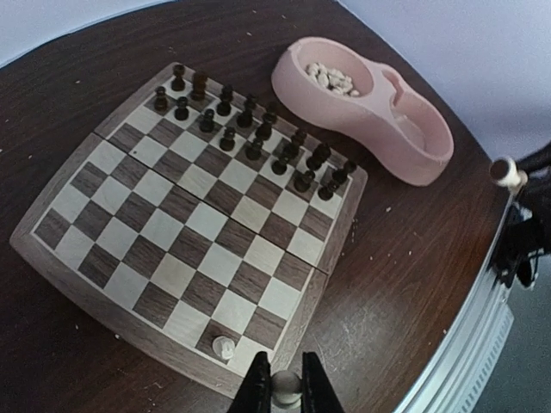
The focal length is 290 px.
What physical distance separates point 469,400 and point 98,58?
719mm

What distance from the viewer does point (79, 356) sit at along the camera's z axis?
197mm

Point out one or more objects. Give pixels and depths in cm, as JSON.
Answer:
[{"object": "dark table", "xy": [386, 285], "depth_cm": 32.3}, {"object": "pink double bowl", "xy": [362, 129], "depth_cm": 37.6}]

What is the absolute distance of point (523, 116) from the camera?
0.457 m

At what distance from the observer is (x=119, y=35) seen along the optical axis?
1.121 feet

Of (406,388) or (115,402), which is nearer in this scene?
(115,402)

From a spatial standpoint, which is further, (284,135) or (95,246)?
(284,135)

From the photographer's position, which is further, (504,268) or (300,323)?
(504,268)

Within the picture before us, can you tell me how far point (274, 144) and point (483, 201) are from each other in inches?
16.23

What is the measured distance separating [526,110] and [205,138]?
0.642 m

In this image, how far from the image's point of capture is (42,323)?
194 mm

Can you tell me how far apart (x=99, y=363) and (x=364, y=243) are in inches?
12.23

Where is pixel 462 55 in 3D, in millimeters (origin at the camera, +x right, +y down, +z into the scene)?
(399, -356, 495)

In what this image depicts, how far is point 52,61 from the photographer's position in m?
0.291

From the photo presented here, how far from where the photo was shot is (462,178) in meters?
0.456

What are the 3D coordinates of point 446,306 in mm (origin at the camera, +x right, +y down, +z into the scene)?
(222, 125, 340)

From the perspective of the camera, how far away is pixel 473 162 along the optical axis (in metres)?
0.492

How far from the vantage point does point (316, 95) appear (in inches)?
13.65
